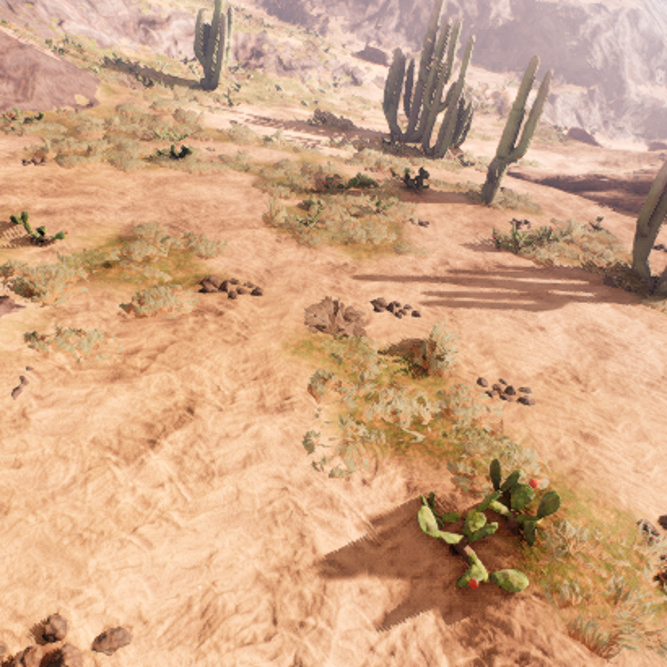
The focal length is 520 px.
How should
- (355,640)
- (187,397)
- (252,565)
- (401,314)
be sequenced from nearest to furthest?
1. (355,640)
2. (252,565)
3. (187,397)
4. (401,314)

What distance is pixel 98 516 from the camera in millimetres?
3530

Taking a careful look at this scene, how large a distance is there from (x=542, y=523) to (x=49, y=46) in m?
22.7

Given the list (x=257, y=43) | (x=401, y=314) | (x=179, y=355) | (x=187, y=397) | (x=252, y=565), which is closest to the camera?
(x=252, y=565)

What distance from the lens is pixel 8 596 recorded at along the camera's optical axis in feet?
9.62

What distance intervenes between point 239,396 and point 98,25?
27482 mm

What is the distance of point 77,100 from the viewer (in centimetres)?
1594

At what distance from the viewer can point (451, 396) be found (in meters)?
5.51

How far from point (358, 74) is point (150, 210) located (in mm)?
28362

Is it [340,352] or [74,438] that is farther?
[340,352]

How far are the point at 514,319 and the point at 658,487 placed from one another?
347 centimetres

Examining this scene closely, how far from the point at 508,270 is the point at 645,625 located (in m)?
7.23

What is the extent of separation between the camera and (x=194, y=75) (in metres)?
26.4

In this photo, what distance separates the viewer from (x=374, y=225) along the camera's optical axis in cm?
1105

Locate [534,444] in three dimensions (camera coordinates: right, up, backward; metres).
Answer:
(2.02, -1.14, -5.23)

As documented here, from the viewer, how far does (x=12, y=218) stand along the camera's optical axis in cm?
725

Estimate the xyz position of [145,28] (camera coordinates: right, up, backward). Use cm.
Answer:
(-969, 1560, -2744)

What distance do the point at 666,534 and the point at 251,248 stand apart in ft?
22.1

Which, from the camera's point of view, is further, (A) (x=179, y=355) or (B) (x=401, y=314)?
(B) (x=401, y=314)

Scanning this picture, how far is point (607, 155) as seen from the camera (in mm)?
26202

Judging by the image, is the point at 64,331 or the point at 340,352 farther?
the point at 340,352

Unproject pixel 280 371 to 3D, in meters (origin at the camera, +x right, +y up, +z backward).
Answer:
(-0.58, -0.43, -5.60)

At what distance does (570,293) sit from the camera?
9.37 m
